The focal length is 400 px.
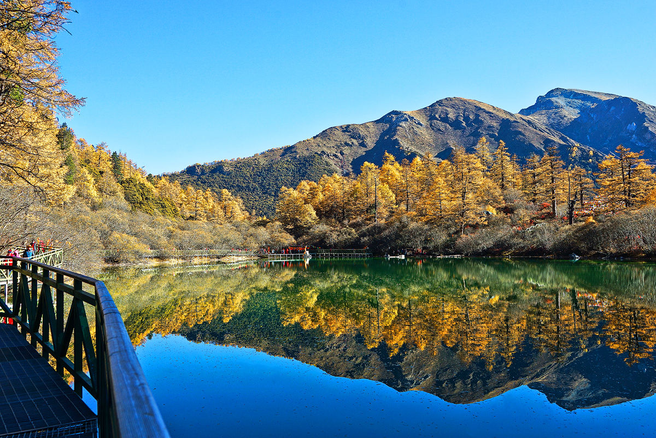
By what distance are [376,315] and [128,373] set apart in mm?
12286

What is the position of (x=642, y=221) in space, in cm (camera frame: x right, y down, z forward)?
(2340, 18, 3016)

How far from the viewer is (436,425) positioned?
5.99 meters

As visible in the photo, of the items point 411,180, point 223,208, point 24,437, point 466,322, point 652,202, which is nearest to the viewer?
point 24,437

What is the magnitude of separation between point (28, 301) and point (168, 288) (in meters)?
16.2

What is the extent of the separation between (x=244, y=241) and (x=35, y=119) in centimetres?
4164

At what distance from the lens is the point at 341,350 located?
9719 millimetres

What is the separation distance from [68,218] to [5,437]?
29.2 meters

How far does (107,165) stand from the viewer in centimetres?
6344

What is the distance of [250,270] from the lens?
1323 inches

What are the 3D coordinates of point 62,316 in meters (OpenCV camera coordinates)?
(-2.63, 0.97, 4.01)

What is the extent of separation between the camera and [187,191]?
258 ft

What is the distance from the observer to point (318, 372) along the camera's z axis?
8406 mm

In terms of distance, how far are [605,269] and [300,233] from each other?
3999 cm

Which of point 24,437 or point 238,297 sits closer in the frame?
point 24,437

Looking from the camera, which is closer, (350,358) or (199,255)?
(350,358)

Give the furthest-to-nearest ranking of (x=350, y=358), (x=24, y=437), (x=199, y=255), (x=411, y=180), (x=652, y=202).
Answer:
(x=411, y=180) → (x=199, y=255) → (x=652, y=202) → (x=350, y=358) → (x=24, y=437)

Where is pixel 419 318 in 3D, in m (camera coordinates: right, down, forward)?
(2.79, 3.04, 12.33)

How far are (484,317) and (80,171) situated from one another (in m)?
49.4

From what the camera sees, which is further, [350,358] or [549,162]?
[549,162]

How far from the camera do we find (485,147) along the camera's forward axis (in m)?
61.0

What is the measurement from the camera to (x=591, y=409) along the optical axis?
638 cm

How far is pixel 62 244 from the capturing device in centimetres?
2070
